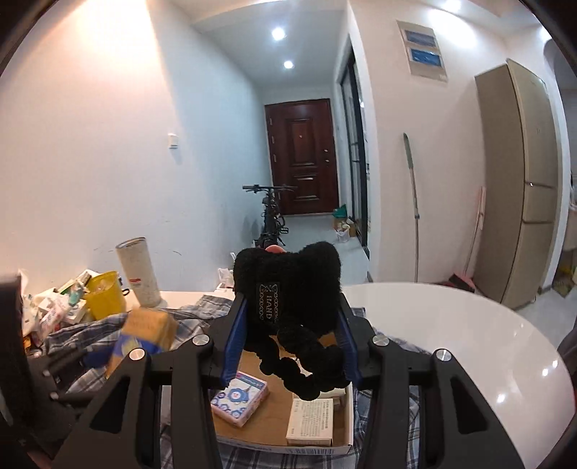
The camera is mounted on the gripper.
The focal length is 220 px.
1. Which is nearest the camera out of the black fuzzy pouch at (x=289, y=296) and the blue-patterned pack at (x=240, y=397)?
The nearer one is the black fuzzy pouch.
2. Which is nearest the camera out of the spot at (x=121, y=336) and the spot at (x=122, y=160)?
The nearer one is the spot at (x=121, y=336).
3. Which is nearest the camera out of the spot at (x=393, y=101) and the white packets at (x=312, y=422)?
The nearer one is the white packets at (x=312, y=422).
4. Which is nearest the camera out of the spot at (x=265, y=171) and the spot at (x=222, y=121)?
The nearer one is the spot at (x=222, y=121).
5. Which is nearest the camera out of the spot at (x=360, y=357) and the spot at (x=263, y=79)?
The nearer one is the spot at (x=360, y=357).
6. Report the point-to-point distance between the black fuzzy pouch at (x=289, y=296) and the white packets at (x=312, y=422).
Just about 15.9 cm.
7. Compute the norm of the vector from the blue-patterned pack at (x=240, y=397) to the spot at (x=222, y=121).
Straight line: 223.1 cm.
